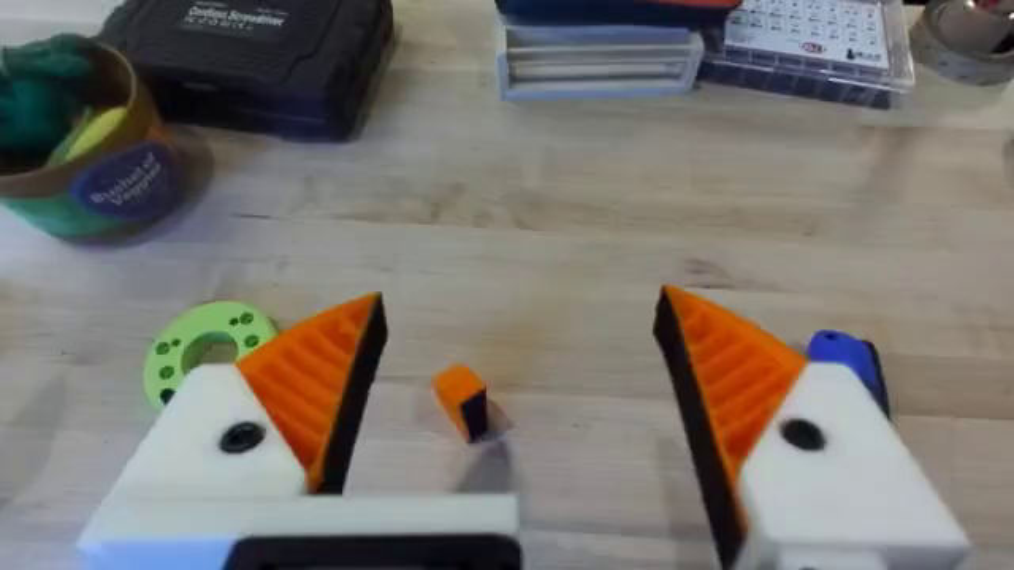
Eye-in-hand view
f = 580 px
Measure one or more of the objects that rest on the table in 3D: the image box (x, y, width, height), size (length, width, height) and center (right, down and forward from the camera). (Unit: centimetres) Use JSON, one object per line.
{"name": "small orange block", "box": [433, 364, 57, 78], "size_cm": [3.4, 2.2, 8.9], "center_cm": [-2.8, 7.4, 36.0]}

